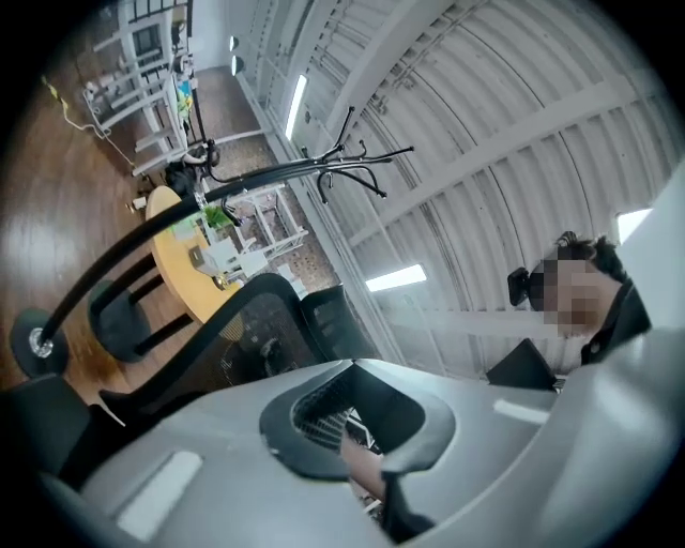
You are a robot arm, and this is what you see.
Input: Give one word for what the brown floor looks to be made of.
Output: Wood
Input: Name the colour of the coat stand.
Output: It is black.
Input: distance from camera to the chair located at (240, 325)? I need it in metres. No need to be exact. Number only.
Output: 0.3
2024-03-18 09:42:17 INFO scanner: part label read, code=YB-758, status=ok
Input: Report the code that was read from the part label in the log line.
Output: YB-758
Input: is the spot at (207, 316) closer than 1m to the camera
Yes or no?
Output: Yes
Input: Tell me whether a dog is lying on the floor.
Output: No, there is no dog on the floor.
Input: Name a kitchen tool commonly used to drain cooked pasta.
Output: A colander
